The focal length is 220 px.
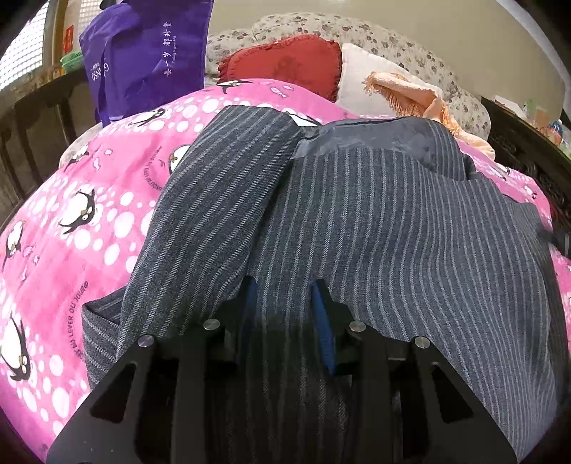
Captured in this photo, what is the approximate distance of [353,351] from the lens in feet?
0.21

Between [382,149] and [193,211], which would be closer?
[193,211]

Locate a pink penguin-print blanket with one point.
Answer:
(89,221)

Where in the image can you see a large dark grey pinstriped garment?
(375, 221)

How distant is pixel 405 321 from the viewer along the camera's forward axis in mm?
101

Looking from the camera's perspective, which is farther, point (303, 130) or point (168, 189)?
point (303, 130)

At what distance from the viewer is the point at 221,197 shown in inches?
4.25

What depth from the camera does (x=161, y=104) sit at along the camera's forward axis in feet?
1.22

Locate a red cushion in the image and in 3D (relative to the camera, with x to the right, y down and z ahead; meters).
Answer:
(282,63), at (-0.001, -0.529, 0.541)

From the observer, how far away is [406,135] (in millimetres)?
153

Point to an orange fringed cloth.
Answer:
(417, 96)

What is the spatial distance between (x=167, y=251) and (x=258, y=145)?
0.08 metres

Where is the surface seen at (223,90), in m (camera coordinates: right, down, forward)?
(-0.068, -0.163, 0.207)

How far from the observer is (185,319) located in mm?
84

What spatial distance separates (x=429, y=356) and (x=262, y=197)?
10.9 centimetres

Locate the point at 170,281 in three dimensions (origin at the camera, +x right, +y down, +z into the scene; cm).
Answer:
(-4.8, 2.1, 8.4)

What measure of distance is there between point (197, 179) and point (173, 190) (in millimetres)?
14

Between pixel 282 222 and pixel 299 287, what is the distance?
0.04 metres

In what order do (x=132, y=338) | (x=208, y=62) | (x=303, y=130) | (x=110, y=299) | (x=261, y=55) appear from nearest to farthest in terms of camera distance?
(x=132, y=338)
(x=110, y=299)
(x=303, y=130)
(x=261, y=55)
(x=208, y=62)

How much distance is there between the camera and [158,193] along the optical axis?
15.0 centimetres

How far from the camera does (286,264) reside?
11.7 cm

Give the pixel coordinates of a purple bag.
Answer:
[147, 54]
